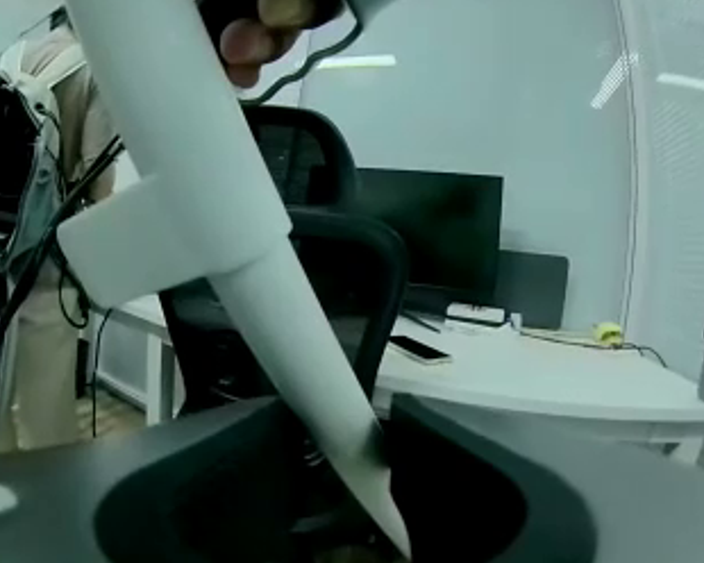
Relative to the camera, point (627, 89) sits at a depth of 0.910 m.
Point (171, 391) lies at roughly 0.816 m from the camera.
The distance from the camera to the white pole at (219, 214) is 0.058 m.
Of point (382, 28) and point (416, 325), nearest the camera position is point (416, 325).
